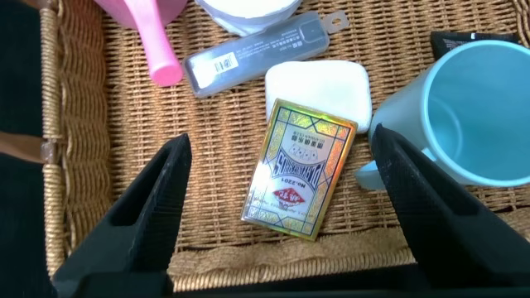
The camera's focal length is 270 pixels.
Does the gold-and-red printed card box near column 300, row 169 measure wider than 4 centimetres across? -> Yes
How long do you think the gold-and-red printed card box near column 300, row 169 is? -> Roughly 10.0 centimetres
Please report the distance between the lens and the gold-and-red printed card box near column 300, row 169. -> Roughly 21.1 centimetres
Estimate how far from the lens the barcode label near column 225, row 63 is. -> Roughly 22.8 centimetres
